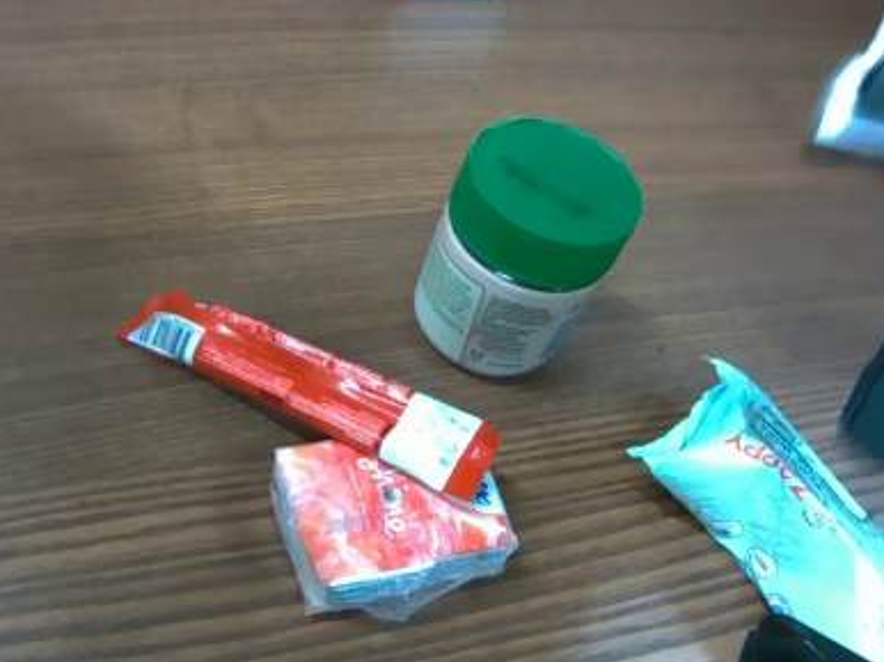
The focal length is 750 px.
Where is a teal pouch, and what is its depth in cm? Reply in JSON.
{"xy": [830, 566], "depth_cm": 27.0}
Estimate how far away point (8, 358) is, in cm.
28.1
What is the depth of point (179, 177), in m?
0.348
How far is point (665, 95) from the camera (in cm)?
46.2
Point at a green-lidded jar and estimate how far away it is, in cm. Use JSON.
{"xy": [546, 207], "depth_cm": 25.5}
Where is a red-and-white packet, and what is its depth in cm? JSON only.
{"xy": [397, 424], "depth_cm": 25.2}
